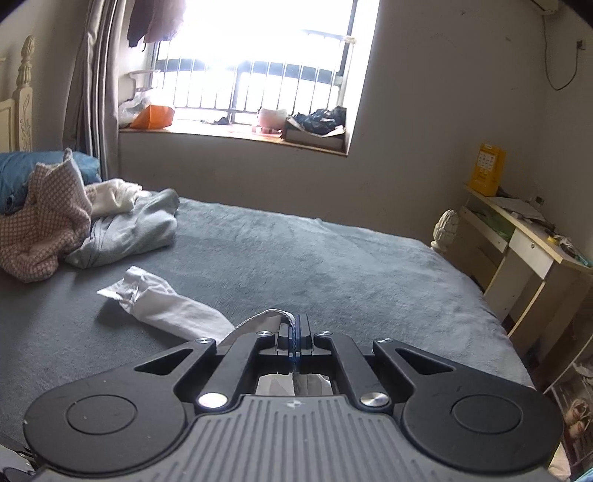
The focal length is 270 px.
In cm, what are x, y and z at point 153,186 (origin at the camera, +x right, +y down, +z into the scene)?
(-85.9, -42.3, 150.6)

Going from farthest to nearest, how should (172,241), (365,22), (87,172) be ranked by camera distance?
(365,22)
(87,172)
(172,241)

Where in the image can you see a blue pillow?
(22, 171)

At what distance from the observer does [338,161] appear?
1410mm

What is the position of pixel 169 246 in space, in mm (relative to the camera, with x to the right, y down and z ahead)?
(-301, -24, 620)

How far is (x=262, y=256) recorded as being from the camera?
2.145 feet

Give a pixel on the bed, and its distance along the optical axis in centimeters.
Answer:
[334,267], 66.5 centimeters

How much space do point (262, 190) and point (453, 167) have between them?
3.551 feet

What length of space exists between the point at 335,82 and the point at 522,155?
4.702 ft

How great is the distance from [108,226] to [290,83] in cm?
183.1

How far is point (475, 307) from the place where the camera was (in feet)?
2.038

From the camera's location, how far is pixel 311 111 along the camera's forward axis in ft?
6.222

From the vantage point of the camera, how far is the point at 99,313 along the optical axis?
0.396m

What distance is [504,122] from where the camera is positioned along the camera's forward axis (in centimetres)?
112.1

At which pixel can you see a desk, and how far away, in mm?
[526,237], 866 mm

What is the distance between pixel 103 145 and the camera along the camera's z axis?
1241 millimetres

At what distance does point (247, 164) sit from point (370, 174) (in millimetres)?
675

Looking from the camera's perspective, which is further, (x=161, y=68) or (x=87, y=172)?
(x=161, y=68)

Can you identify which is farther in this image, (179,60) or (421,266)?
(179,60)

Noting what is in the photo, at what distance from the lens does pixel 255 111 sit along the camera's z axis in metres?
1.934

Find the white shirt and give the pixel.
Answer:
(259, 323)

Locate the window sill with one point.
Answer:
(237, 130)
